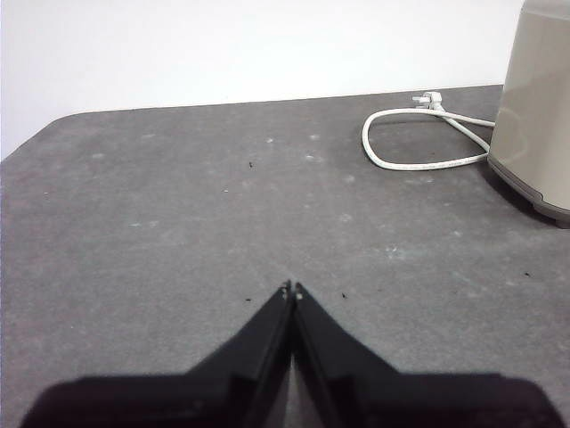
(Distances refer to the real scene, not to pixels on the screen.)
* **spatial distance point (x=394, y=121) to point (x=484, y=193):** 23.7 cm
* **nearer the camera, point (x=336, y=316) or point (x=427, y=132):** point (x=336, y=316)
* **point (x=394, y=121) camera range:** 62.3 cm
* **point (x=163, y=227) depth from viewpoint:** 39.5 cm
* **camera range to point (x=484, y=193):** 42.4 cm
* **closer to camera (point (x=77, y=370) vs point (x=280, y=156)):** point (x=77, y=370)
